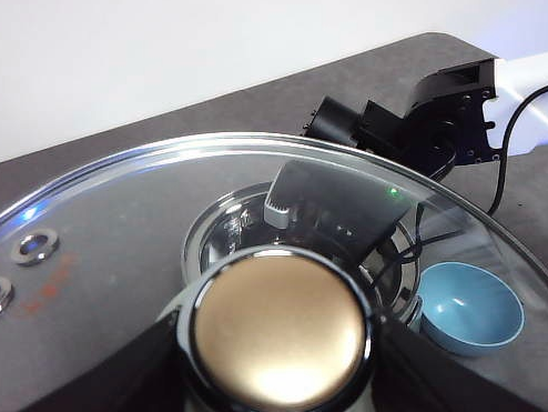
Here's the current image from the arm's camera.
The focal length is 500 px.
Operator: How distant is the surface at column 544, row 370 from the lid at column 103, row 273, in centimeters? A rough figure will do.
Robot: about 15 cm
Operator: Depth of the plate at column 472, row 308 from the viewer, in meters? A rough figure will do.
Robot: about 0.56 m
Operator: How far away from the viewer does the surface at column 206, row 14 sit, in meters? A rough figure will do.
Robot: about 0.89 m
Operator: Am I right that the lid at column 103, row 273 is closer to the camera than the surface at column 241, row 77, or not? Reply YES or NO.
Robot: YES
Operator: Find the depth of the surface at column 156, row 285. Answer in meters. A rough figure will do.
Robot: about 0.18 m
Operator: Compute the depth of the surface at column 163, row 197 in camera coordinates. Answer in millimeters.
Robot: about 201 mm
